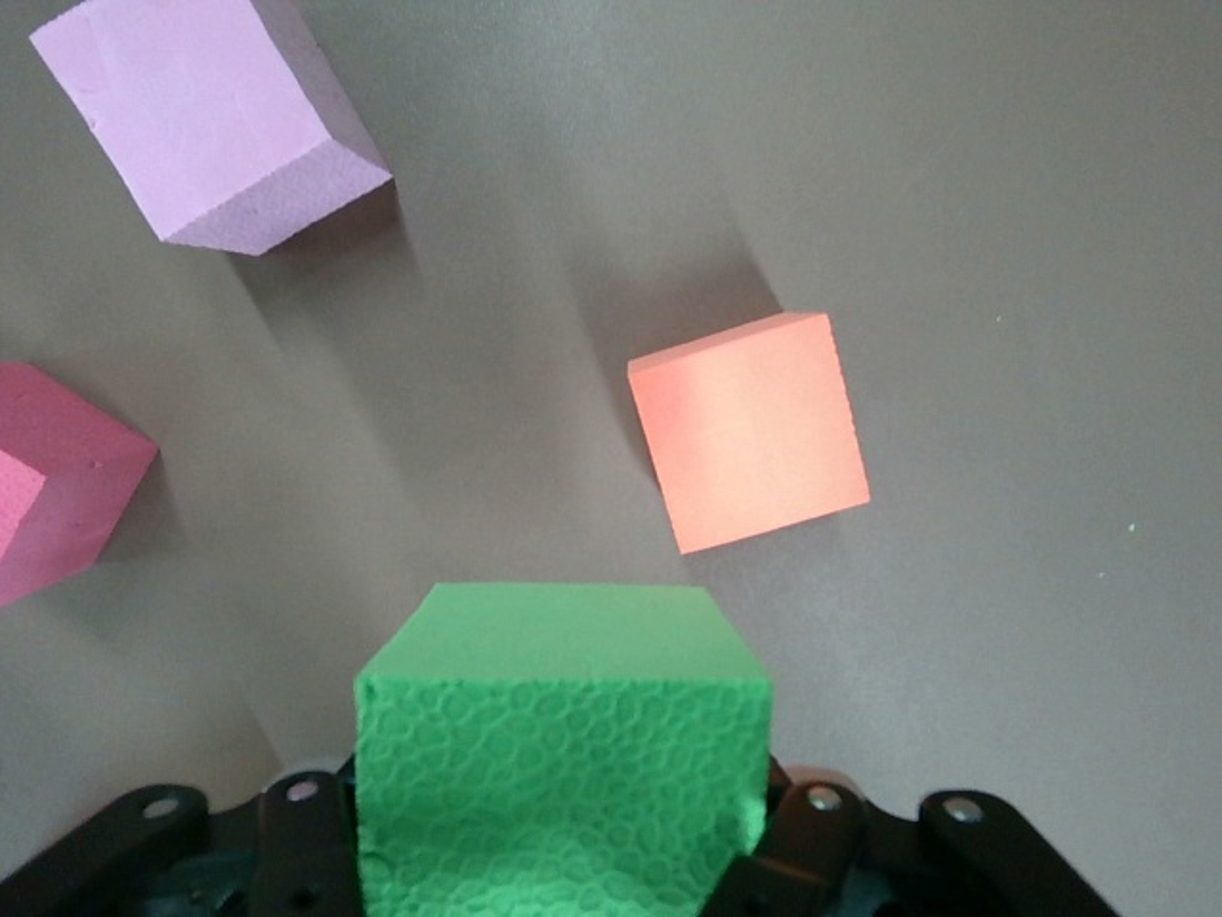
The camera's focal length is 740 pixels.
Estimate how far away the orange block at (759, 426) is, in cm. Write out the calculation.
Real size ≈ 6.1 cm
Edge pixels: (651, 458), (847, 401)
Apparent size = √((847 - 651)² + (458 - 401)²) = 204 px
Depth = focal length · real size / apparent size = 740 · 6.1 / 204 = 22.1 cm
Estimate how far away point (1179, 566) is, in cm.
29.3
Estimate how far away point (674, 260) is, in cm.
27.2
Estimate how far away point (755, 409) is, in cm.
22.3
